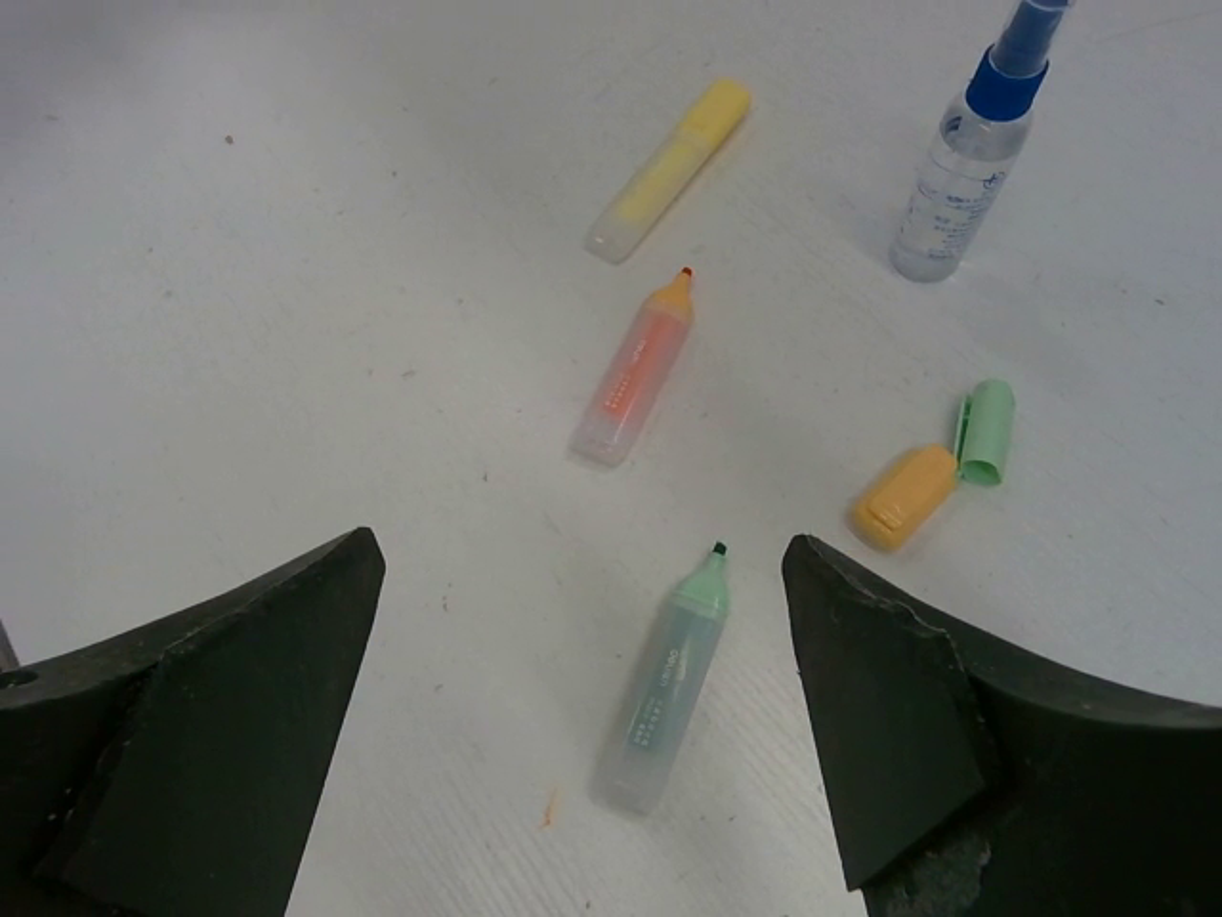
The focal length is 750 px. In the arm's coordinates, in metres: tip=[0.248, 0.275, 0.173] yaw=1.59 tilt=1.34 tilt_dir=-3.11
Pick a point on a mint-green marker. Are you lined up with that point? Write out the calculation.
Mint-green marker: at (697, 606)
Going straight down, the gripper lands at: (628, 685)
Gap right in the image ≈ 0.028 m
Gap up in the image ≈ 0.027 m
Image right, in the arm's axes = (cos(yaw), sin(yaw)) = (cos(1.59), sin(1.59)) = (-0.019, 1.000)
Image up, in the arm's axes = (-sin(yaw), cos(yaw)) = (-1.000, -0.019)
Move = gap right × image right + gap up × image up = 0.028 × (-0.019, 1.000) + 0.027 × (-1.000, -0.019) = (-0.028, 0.027) m
Goal = tip + move = (0.248, 0.275) + (-0.028, 0.027) = (0.220, 0.302) m
Distance to move = √((-0.028)² + 0.027²) = 0.039 m
Lined up (within 0.02 m)? 0.039 ≥ 0.02, so no
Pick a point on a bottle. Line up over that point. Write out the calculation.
Bottle: at (986, 123)
Going straight down, the gripper lands at: (628, 685)
Gap right in the image ≈ 0.137 m
Gap up in the image ≈ 0.180 m
Image right, in the arm's axes = (cos(yaw), sin(yaw)) = (cos(1.59), sin(1.59)) = (-0.019, 1.000)
Image up, in the arm's axes = (-sin(yaw), cos(yaw)) = (-1.000, -0.019)
Move = gap right × image right + gap up × image up = 0.137 × (-0.019, 1.000) + 0.180 × (-1.000, -0.019) = (-0.183, 0.134) m
Goal = tip + move = (0.248, 0.275) + (-0.183, 0.134) = (0.065, 0.409) m
Distance to move = √((-0.183)² + 0.134²) = 0.227 m
Lined up before moving (within 0.02 m)? 0.227 ≥ 0.02, so no
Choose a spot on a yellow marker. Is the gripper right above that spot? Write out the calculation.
Yellow marker: at (718, 109)
Going straight down, the gripper lands at: (628, 685)
Gap right in the image ≈ 0.049 m
Gap up in the image ≈ 0.278 m
Image right, in the arm's axes = (cos(yaw), sin(yaw)) = (cos(1.59), sin(1.59)) = (-0.019, 1.000)
Image up, in the arm's axes = (-sin(yaw), cos(yaw)) = (-1.000, -0.019)
Move = gap right × image right + gap up × image up = 0.049 × (-0.019, 1.000) + 0.278 × (-1.000, -0.019) = (-0.279, 0.044) m
Goal = tip + move = (0.248, 0.275) + (-0.279, 0.044) = (-0.031, 0.319) m
Distance to move = √((-0.279)² + 0.044²) = 0.282 m
Lined up (within 0.02 m)? 0.282 ≥ 0.02, so no
